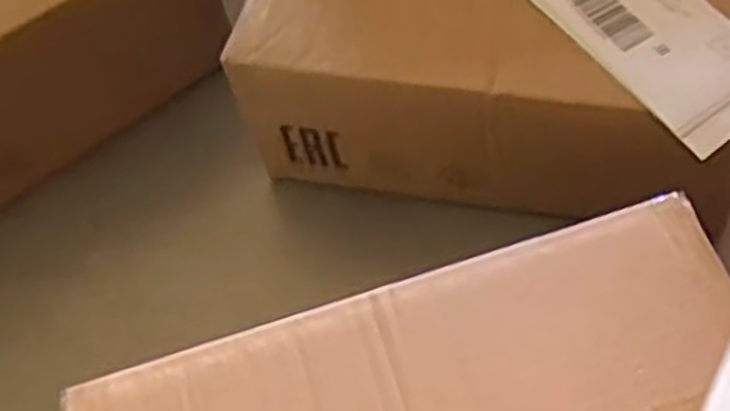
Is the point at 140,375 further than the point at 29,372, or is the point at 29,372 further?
the point at 29,372

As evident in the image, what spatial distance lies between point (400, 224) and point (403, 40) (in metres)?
0.190

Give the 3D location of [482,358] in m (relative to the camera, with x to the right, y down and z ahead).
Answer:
(0.068, 0.089, 0.525)

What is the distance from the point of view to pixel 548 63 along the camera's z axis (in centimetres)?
64.3

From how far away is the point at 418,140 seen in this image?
0.716m

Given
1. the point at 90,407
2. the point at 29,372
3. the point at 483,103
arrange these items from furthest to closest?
the point at 29,372 → the point at 483,103 → the point at 90,407

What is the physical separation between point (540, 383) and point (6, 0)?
499 millimetres

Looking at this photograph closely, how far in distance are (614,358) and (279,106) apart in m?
0.339

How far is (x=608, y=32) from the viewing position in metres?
0.649

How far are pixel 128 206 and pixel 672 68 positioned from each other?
18.45 inches

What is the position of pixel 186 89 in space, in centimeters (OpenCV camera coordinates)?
(-15.2, -10.2, 83.8)

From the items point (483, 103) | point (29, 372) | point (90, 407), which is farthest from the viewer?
point (29, 372)

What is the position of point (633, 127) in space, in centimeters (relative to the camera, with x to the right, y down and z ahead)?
(19.1, -5.6, 63.0)

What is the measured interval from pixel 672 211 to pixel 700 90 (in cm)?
10.3

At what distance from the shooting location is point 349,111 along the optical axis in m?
0.705

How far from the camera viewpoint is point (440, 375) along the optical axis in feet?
1.733

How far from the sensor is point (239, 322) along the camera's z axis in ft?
2.626

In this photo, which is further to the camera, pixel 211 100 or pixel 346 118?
pixel 211 100

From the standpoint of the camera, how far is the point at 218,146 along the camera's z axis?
2.713 feet

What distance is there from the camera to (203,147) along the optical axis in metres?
0.828

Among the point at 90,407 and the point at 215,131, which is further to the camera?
the point at 215,131

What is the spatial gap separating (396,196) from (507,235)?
102mm

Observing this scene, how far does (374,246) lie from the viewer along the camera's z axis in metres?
0.808
